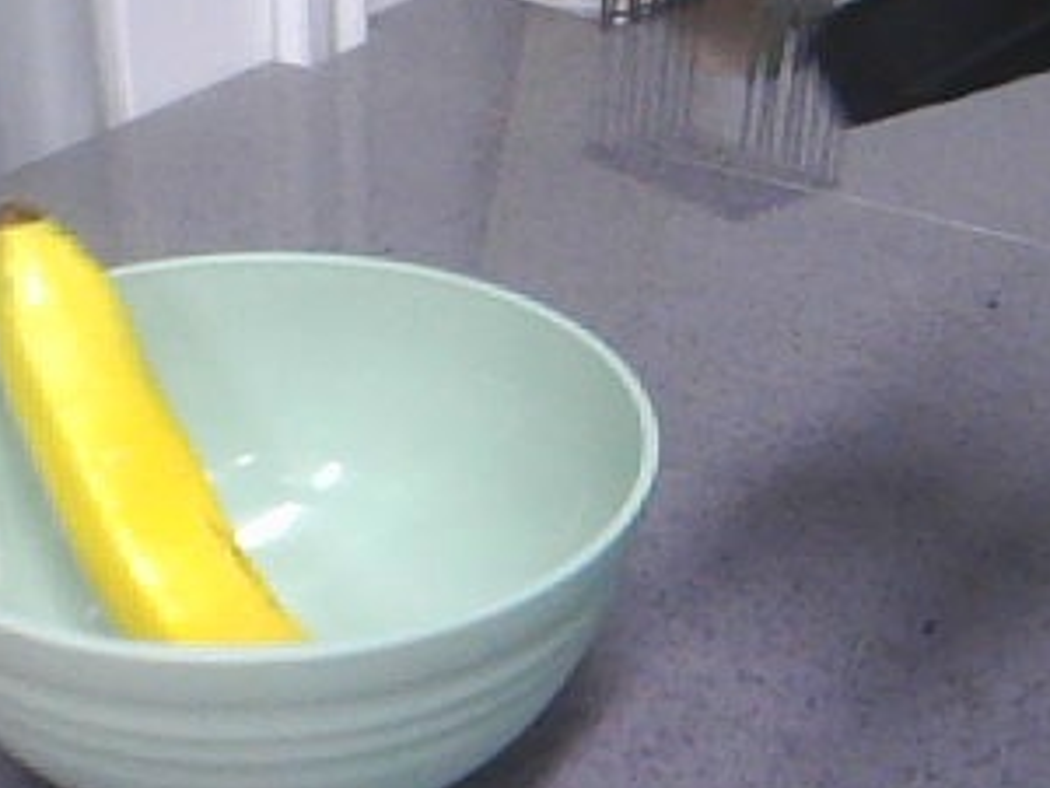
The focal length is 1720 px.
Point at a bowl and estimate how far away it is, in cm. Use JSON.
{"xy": [432, 453], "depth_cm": 50.6}
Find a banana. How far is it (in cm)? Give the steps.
Position in the image: (166, 565)
Edge pixels: (42, 482), (172, 412)
Apparent span = sqrt((172 - 42)^2 + (482 - 412)^2) = 148 px
Actual span: about 3.9 cm
Depth = focal length * actual span / apparent span = 1720 * 3.9 / 148 = 45.3 cm
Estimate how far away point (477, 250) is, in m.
0.74
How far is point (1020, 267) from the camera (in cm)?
72.3
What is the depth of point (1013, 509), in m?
0.57
